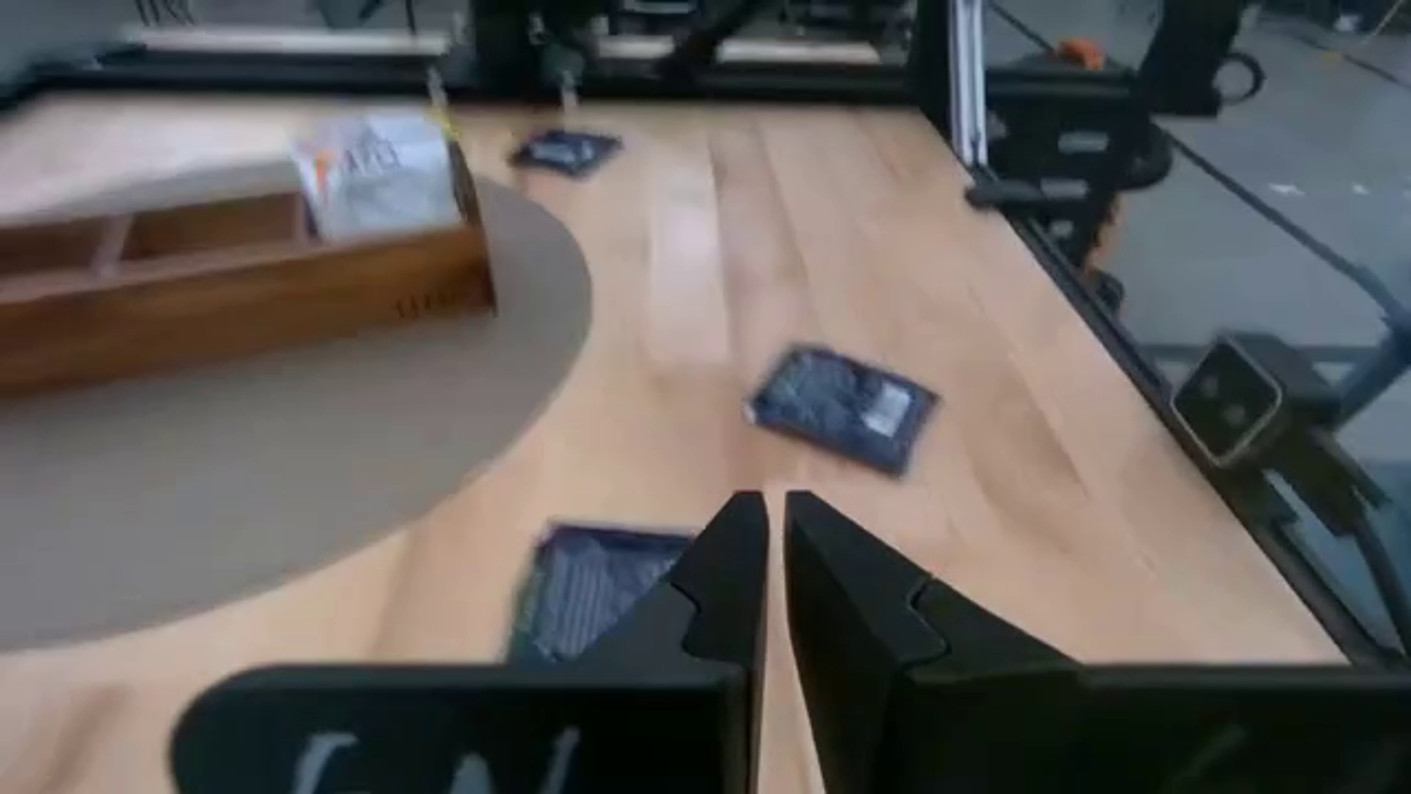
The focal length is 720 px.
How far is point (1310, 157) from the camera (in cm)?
278.8
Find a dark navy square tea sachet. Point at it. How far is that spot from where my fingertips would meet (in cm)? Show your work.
Where the fingertips would meet: at (777, 528), depth ≈ 11.0 cm
Dark navy square tea sachet: at (830, 400), depth ≈ 32.8 cm
Ahead = object depth - fingertip depth = 32.8 - 11.0 = 21.8 cm
Right of the fingertips ≈ 4.4 cm
Down from the fingertips ≈ -2.1 cm
Straight-line distance = sqrt(ahead^2 + right^2 + down^2) = sqrt(21.8^2 + 4.4^2 + (-2.1)^2) = 22.3 cm
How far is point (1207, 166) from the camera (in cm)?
254.3
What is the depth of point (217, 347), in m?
0.330
